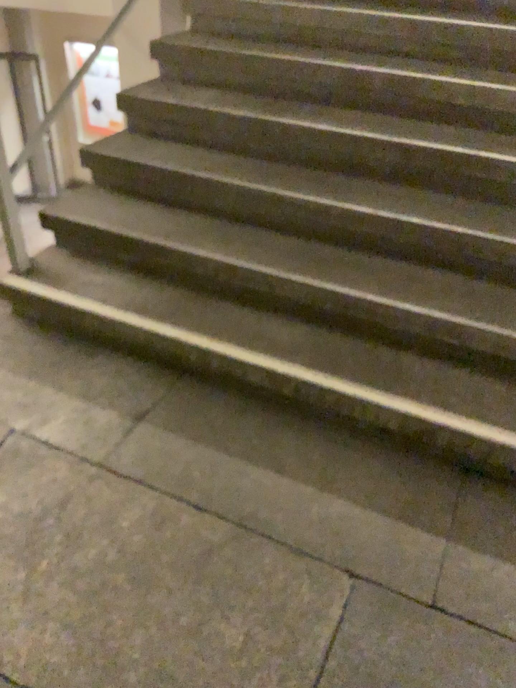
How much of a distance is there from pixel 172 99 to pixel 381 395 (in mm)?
1622

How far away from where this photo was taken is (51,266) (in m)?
2.28

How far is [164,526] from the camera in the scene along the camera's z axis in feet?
4.99

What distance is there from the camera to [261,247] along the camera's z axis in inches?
83.8

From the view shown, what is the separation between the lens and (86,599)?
4.44ft

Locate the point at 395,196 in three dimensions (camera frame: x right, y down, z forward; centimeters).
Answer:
(51, -52, 214)

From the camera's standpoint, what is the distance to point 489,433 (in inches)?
64.2

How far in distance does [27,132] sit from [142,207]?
0.51 metres

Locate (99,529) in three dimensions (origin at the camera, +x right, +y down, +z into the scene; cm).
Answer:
(-41, 50, 150)

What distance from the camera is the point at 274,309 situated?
2080 mm

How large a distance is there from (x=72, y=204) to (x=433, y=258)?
142 centimetres

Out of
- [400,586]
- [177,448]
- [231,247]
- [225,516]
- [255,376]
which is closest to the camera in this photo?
[400,586]

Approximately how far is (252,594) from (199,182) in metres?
1.52

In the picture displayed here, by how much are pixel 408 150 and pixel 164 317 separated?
1.08 metres

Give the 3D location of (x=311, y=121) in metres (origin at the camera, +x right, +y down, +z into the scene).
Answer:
(0.22, -0.86, 2.31)

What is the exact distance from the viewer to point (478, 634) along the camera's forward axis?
52.2 inches

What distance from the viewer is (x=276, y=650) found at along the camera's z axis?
1.28m

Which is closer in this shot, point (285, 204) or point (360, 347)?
point (360, 347)

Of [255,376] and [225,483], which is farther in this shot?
[255,376]

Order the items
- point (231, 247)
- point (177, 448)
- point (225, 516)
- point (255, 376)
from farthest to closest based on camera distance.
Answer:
point (231, 247)
point (255, 376)
point (177, 448)
point (225, 516)

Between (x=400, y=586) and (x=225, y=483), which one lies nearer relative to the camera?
(x=400, y=586)

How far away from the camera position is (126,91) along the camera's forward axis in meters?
2.61

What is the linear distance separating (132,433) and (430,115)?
5.43 feet
